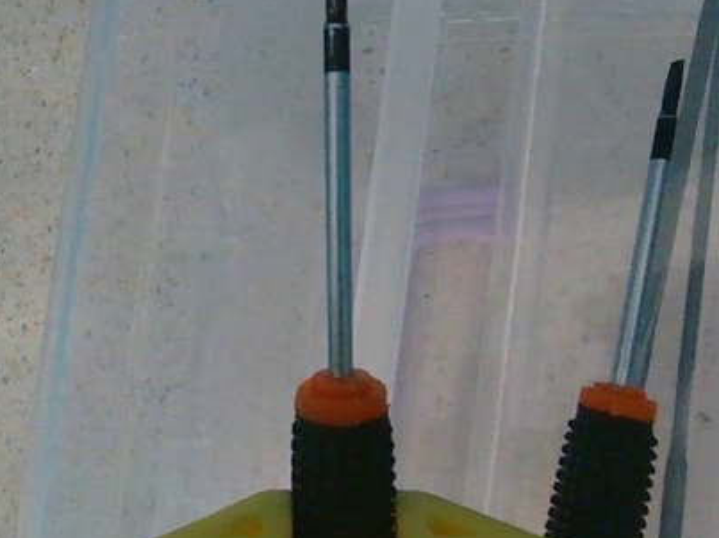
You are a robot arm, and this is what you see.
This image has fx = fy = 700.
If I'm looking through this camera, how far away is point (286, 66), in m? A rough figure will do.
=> 0.27
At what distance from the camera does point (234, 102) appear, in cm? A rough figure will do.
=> 27
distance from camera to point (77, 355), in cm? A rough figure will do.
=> 29
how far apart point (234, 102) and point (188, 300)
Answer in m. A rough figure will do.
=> 0.08
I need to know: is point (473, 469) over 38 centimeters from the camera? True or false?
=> false
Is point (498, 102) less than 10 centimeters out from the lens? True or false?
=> false
